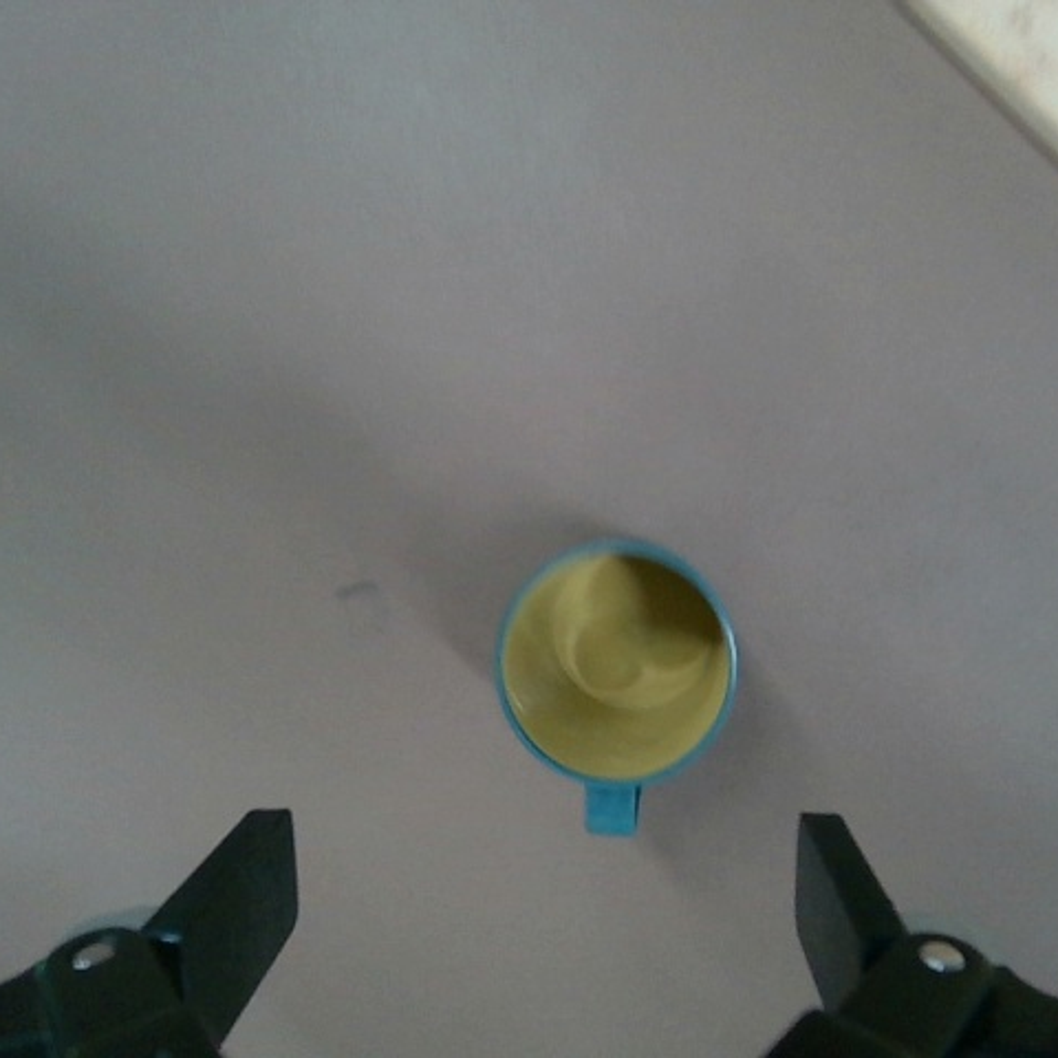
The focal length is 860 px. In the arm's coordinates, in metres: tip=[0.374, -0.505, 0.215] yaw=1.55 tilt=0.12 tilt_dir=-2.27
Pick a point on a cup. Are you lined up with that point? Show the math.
Cup: pixel (616, 651)
Spot straight below the gripper: (624, 671)
Gap right in the picture ≈ -0.003 m
Gap up in the picture ≈ 0.009 m
Picture right, in the arm's axes = (cos(yaw), sin(yaw)) = (cos(1.55), sin(1.55)) = (0.021, 1.000)
Picture up, in the arm's axes = (-sin(yaw), cos(yaw)) = (-1.000, 0.021)
Move = gap right × picture right + gap up × picture up = -0.003 × (0.021, 1.000) + 0.009 × (-1.000, 0.021) = (-0.009, -0.003) m
Target = tip + move = (0.374, -0.505) + (-0.009, -0.003) = (0.365, -0.508) m
Length of the move = √((-0.009)² + (-0.003)²) = 0.009 m
Lined up (within 0.02 m)? 0.009 < 0.02, so yes
